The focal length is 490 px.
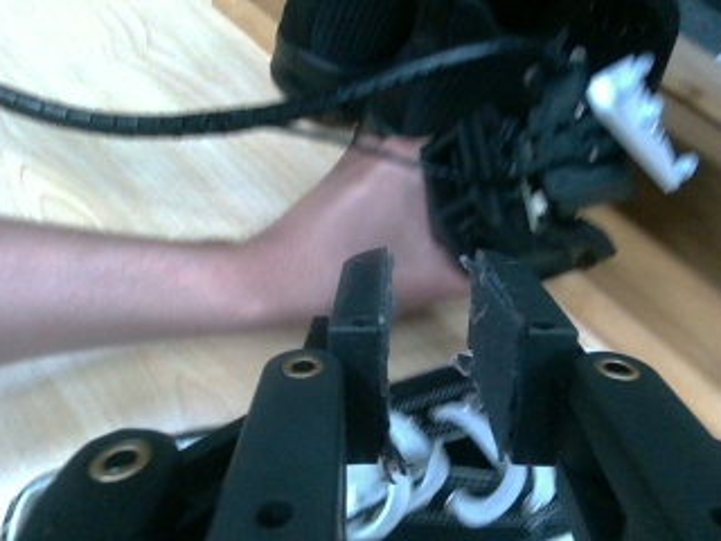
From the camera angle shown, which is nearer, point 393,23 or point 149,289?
point 149,289

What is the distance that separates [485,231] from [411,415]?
8.0 cm

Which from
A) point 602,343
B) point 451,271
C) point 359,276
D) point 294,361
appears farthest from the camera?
point 602,343

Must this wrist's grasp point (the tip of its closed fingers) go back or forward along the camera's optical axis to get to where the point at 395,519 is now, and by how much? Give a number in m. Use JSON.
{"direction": "forward", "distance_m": 0.047}

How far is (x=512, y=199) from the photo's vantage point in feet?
0.652

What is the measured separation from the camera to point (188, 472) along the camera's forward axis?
0.061 meters

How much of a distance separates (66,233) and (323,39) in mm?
175

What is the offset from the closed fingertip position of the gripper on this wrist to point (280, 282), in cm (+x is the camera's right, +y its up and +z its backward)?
(-4.6, 0.1, -9.1)

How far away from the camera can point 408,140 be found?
0.713ft

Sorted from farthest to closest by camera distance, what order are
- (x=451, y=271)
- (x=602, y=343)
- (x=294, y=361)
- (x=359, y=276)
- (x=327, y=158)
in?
(x=327, y=158) → (x=602, y=343) → (x=451, y=271) → (x=359, y=276) → (x=294, y=361)

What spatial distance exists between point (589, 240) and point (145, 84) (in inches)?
12.22

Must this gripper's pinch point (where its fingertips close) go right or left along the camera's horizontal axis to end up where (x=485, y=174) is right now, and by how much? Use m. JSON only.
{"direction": "right", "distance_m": 0.037}

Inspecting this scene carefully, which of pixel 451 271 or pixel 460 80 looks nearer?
pixel 460 80

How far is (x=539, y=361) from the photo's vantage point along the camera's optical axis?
0.242 ft

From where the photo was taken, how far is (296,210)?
0.707ft

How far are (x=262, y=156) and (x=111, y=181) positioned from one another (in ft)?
0.306

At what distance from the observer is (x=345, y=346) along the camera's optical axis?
0.076 metres

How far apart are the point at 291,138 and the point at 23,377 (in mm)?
204

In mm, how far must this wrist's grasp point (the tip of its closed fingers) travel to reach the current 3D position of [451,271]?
114

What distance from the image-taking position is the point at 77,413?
243 millimetres

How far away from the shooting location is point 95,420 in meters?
0.242

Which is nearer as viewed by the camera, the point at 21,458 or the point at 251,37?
the point at 21,458

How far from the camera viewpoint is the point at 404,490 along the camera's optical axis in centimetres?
15.8

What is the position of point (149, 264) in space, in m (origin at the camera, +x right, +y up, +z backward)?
(-0.079, 0.002, -0.188)

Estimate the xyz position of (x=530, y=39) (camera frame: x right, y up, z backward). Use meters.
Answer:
(0.067, 0.091, -0.188)

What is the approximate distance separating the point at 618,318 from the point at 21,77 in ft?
1.385

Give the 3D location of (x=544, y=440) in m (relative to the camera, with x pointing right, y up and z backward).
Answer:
(0.029, -0.027, -0.077)
